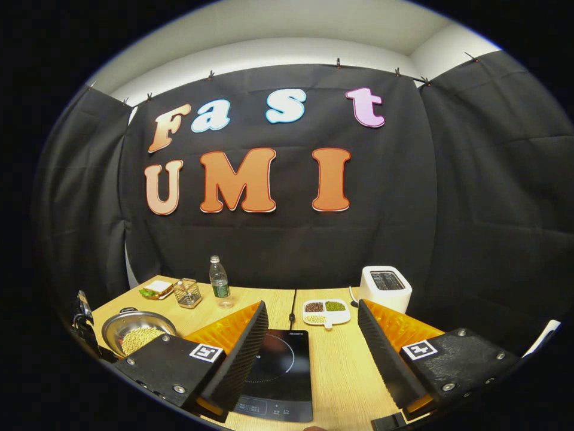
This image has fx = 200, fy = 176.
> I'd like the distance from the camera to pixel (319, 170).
Roughly 75.2 centimeters
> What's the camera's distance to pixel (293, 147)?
Roughly 75.5 centimeters
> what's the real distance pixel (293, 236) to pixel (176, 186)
Roughly 60.8 centimeters
